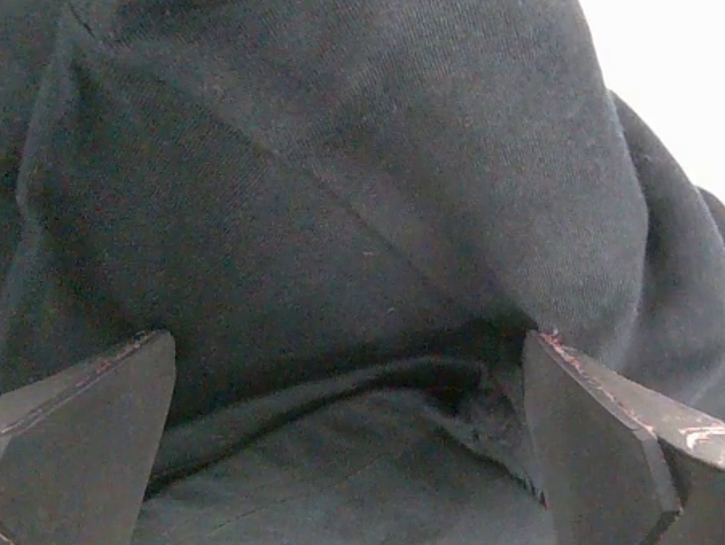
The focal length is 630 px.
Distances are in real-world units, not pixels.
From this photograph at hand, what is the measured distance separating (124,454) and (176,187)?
0.053 meters

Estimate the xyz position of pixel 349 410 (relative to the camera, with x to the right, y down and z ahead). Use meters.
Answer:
(-0.003, 0.034, 0.154)

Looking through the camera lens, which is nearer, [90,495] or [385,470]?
[90,495]

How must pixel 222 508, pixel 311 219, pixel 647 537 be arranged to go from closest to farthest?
pixel 647 537 < pixel 311 219 < pixel 222 508

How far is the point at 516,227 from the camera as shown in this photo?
13.1 cm

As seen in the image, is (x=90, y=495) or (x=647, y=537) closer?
(x=647, y=537)

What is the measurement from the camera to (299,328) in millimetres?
139

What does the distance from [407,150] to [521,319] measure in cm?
4.6

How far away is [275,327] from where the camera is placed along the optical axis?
0.138 metres

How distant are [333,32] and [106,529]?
0.327 ft

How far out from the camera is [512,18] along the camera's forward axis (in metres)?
0.119

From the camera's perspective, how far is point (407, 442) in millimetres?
158

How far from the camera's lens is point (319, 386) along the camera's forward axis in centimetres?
14.7

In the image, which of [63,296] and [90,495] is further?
[63,296]

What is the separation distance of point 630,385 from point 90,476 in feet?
0.305

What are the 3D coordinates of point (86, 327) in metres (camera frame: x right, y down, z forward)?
(-0.060, 0.012, 0.138)

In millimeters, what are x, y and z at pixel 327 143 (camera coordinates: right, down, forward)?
(-7, -25, 124)

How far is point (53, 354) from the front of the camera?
0.451ft

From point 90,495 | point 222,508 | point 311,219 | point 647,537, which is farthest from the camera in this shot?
point 222,508

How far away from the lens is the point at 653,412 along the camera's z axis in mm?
93

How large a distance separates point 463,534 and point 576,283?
0.072 meters

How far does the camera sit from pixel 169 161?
124 millimetres

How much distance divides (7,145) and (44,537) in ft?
0.245
